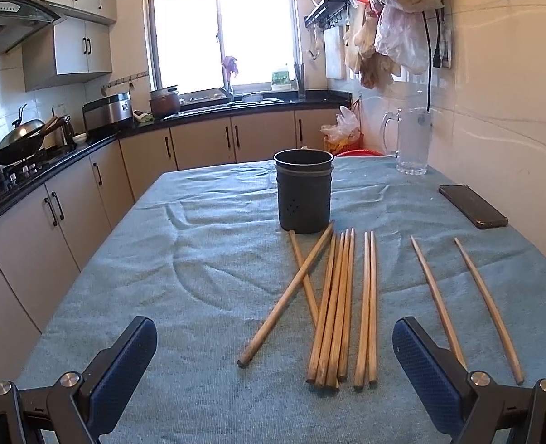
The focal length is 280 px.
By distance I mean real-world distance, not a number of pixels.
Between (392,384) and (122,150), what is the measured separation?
1.818 meters

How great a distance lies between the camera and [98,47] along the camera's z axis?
1476mm

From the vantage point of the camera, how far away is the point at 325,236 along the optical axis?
353mm

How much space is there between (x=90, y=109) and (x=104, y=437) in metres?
1.828

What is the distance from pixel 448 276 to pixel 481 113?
0.515 meters

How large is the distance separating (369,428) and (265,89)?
7.257 feet

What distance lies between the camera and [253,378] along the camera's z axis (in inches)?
7.66

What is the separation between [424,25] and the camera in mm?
603

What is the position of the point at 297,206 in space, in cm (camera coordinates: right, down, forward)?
(3.3, -2.1, 37.1)

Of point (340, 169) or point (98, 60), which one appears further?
point (98, 60)

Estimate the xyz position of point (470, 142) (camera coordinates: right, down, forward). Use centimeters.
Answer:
(52.3, -22.1, 58.6)

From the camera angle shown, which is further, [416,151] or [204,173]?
[204,173]

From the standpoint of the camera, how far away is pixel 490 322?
20.7 cm

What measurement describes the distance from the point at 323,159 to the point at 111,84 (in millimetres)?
2215

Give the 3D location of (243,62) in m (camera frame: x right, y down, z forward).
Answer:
(-0.235, -1.253, 1.922)

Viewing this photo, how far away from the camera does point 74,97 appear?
1604mm

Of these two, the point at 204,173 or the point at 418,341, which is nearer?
the point at 418,341

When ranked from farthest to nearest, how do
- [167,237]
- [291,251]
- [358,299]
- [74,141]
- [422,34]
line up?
[74,141] → [422,34] → [167,237] → [291,251] → [358,299]

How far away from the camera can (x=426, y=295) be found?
0.259m

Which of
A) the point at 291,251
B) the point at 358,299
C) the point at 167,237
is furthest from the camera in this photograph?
the point at 167,237

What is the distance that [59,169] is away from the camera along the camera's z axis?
3.092 feet

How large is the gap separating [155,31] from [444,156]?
2.229 metres

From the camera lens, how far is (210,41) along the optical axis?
72.04 inches
